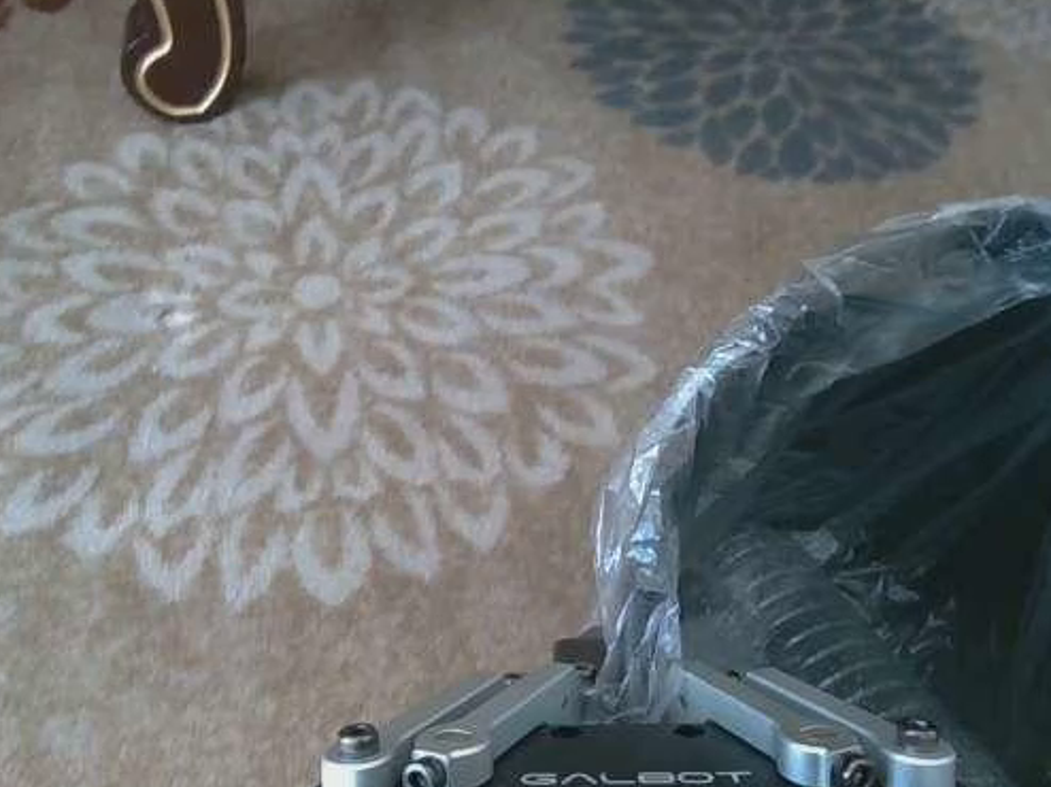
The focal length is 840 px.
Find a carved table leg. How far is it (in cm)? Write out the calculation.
Pixel: (186, 22)
Opposite edges: (126, 29), (243, 29)
Size in pixels = 243 - 126 = 117 px
Physical size ≈ 8.8 cm
Distance from the camera = focal length × physical size / size in pixels = 840 × 8.8 / 117 = 63.2 cm
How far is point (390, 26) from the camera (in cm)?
71.8
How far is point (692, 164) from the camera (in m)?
0.653
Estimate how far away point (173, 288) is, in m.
0.550
